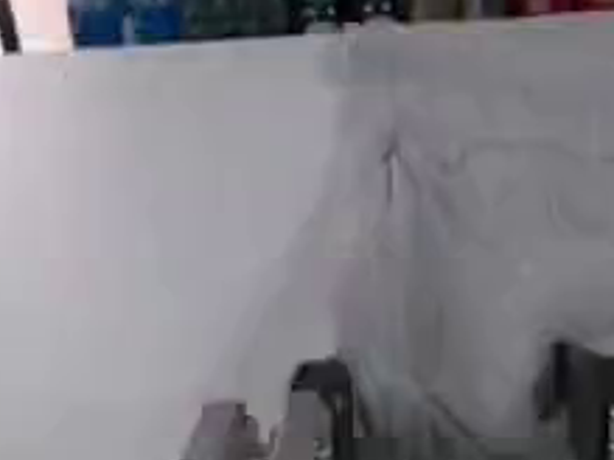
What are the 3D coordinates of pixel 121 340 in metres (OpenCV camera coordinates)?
(-0.050, 0.030, 0.268)

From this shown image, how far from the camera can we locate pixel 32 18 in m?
1.74

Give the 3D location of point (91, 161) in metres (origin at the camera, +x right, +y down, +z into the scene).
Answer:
(-0.078, -0.026, 0.349)

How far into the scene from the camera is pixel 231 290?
0.28 m

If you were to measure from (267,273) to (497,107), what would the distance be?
11.7 centimetres

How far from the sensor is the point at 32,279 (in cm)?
29.5

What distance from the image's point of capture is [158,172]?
1.114 ft

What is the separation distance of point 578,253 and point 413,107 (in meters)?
0.11

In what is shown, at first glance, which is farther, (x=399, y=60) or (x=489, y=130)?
(x=399, y=60)

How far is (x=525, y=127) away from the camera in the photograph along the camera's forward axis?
330 mm

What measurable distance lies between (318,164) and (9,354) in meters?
0.12

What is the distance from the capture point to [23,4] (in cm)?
173.1

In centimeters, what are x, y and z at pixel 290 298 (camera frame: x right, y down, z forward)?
(-0.4, 2.0, 27.5)

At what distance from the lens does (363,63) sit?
39.6 centimetres

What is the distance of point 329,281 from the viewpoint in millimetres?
278

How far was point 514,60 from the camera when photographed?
1.225 ft

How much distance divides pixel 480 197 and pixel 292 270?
0.223ft

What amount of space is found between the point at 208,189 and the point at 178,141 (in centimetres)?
3.7

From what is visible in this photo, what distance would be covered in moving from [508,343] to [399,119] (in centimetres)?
13.4
